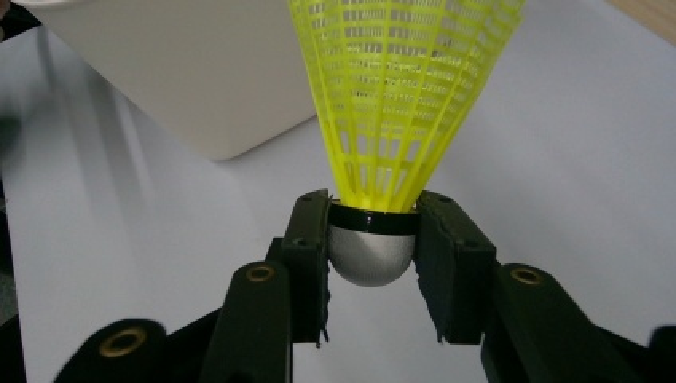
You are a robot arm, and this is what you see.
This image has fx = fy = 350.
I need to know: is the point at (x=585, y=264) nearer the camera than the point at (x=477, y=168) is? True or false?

true

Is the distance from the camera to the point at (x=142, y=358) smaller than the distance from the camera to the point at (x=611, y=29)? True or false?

true

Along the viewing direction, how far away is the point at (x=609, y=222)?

207 millimeters

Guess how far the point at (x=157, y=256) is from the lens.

243 millimeters

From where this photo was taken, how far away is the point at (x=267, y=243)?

234 millimeters

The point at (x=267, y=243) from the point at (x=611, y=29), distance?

304 millimeters

